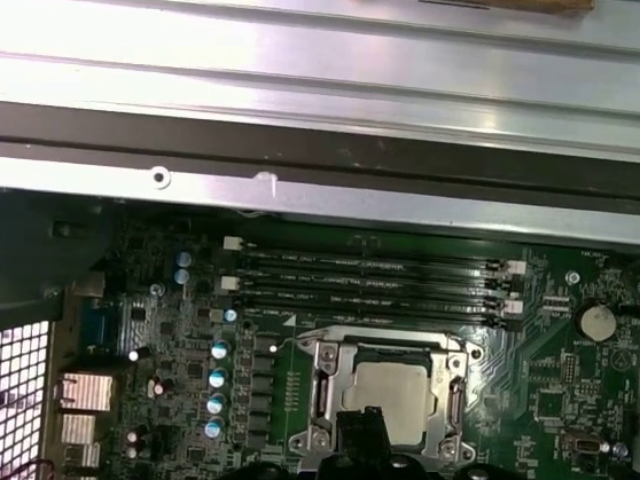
depth at the green circuit board at [543, 363]:
24.7 cm.
the small square silvery-grey cpu at [388, 398] depth estimate:
23.6 cm.
the point at [164, 311] camera depth:
24.5 cm.
